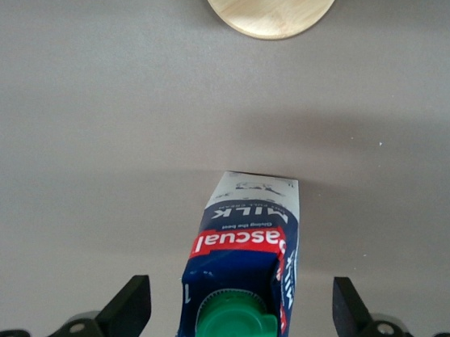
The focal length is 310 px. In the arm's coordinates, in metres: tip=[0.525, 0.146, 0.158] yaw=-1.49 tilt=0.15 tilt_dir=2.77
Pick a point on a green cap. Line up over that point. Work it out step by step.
Green cap: at (236, 331)
Going straight down, the gripper lands at: (241, 295)
Offset right in the picture: about 0.002 m
Offset up in the picture: about 0.005 m (measured parallel to the ground, though from here the point appears below the landing spot)
Picture right, in the arm's axes = (cos(yaw), sin(yaw)) = (cos(-1.49), sin(-1.49)) = (0.081, -0.997)
Picture up, in the arm's axes = (-sin(yaw), cos(yaw)) = (0.997, 0.081)
Move = offset right * picture right + offset up * picture up = 0.002 * (0.081, -0.997) + 0.005 * (0.997, 0.081) = (0.005, -0.002) m
Target = tip + move = (0.525, 0.146) + (0.005, -0.002) = (0.530, 0.144) m
Distance to move = sqrt(0.005^2 + (-0.002)^2) = 0.005 m
Already lined up (within 0.02 m)? 0.005 < 0.02, so yes
